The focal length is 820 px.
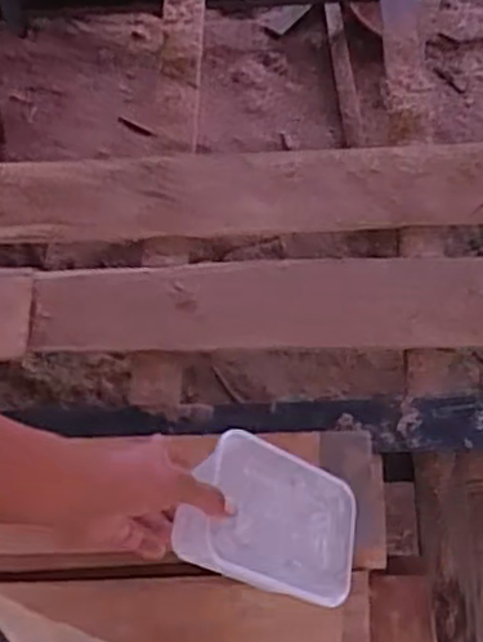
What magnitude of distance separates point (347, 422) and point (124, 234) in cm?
63.4

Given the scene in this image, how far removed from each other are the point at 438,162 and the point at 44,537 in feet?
3.35

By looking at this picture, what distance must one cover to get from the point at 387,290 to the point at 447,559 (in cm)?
52.3

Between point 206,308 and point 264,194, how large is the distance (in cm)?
28.1

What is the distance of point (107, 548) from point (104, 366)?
122.8 centimetres

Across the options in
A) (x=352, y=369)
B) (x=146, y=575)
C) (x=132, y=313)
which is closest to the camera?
(x=146, y=575)

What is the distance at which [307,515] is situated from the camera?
2.494ft

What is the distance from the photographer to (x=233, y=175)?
1.74 m

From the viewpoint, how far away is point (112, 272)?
1.71 meters

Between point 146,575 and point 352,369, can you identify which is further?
point 352,369

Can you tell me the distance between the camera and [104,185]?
1778 millimetres

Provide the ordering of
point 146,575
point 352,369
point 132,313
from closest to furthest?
point 146,575
point 132,313
point 352,369

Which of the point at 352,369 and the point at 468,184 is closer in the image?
the point at 468,184

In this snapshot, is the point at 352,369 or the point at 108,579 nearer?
the point at 108,579

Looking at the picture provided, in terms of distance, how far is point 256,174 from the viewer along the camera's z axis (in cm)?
172.9

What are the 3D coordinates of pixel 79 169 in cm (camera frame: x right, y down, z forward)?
(-34.1, -32.4, 179.3)

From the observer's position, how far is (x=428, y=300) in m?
1.59

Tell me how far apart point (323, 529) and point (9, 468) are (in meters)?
0.33

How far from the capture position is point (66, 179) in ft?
5.91

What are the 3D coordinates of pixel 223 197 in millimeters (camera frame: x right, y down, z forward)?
(-36, -260, 1742)

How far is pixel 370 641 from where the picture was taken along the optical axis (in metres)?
1.32

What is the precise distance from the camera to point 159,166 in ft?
5.86

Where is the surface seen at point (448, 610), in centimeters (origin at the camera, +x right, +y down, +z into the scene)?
(36.7, 51.2, 143.7)
